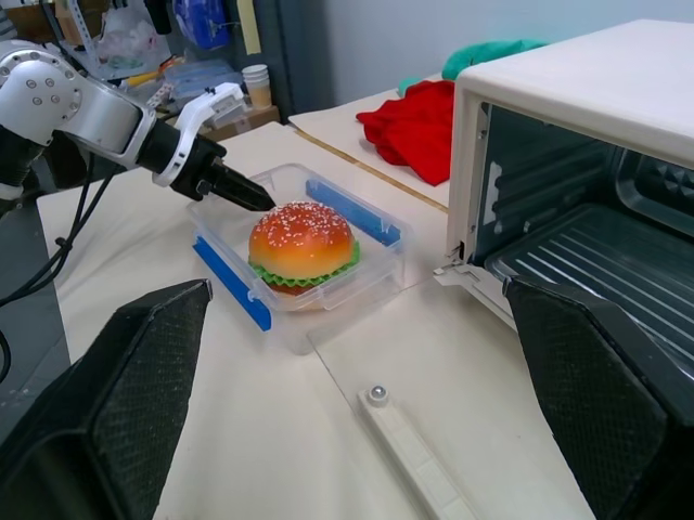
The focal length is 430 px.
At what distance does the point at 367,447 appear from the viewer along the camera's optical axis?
0.873ft

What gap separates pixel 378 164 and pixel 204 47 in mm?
832

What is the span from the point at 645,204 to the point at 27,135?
0.504 meters

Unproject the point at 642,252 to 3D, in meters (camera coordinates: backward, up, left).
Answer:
(-0.332, 0.003, -0.237)

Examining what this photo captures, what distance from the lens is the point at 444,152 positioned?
0.531 m

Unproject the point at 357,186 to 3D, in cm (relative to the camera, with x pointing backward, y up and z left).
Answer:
(-53.6, 8.8, -2.1)

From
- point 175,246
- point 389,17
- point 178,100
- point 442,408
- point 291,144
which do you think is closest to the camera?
point 442,408

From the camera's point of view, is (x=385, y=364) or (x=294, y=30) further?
(x=294, y=30)

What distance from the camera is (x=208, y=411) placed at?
0.988 ft

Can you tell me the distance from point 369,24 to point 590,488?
3.455 feet

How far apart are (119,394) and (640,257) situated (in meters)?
0.377

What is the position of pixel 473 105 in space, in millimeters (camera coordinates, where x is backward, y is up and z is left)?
(-277, 99, -86)

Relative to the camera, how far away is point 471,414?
0.276 meters

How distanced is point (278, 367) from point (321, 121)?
1.611 feet

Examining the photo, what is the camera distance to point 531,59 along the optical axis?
0.892 feet

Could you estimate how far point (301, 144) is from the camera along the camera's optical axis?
0.648 metres

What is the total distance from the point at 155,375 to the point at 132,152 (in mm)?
345

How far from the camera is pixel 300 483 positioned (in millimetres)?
253

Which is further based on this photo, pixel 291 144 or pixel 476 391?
pixel 291 144

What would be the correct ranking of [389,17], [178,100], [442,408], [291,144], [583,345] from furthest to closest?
[178,100]
[389,17]
[291,144]
[442,408]
[583,345]

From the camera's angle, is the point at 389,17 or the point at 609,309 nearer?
the point at 609,309

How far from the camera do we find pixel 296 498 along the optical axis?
0.808ft

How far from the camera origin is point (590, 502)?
6.9cm
